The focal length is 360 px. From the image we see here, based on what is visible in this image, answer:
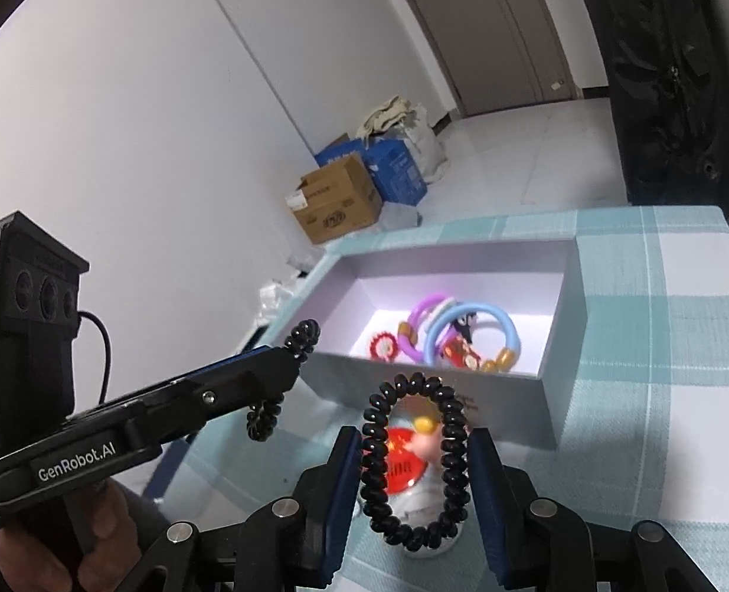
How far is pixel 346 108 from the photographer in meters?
1.57

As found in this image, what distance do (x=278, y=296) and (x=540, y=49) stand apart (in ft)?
6.97

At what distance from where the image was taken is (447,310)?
22.1cm

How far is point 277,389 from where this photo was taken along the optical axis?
0.451 ft

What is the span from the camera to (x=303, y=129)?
1377 millimetres

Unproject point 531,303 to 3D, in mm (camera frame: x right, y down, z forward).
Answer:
(107, 3, 218)

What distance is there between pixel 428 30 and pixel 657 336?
258.9 centimetres

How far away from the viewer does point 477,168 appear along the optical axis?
152.3 centimetres

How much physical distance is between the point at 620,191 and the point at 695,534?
119.1 cm

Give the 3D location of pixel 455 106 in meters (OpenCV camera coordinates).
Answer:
(0.596, -1.373, 2.293)

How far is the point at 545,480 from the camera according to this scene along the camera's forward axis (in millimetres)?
141

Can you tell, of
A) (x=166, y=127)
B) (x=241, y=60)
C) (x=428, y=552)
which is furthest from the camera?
(x=241, y=60)

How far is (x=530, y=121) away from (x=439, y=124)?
67.2 centimetres

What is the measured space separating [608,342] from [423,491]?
0.452 feet

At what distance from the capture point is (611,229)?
247mm

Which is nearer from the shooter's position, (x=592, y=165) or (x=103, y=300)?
(x=103, y=300)

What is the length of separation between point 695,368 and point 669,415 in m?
0.04

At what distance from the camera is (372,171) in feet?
4.31

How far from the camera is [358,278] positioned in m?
0.30

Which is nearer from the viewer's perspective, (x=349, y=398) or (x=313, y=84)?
(x=349, y=398)

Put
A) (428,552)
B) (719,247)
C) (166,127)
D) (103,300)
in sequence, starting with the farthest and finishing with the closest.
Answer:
(166,127) → (103,300) → (719,247) → (428,552)

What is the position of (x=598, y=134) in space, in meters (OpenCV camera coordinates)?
(1.026, -0.790, 1.305)

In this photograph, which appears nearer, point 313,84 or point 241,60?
point 241,60
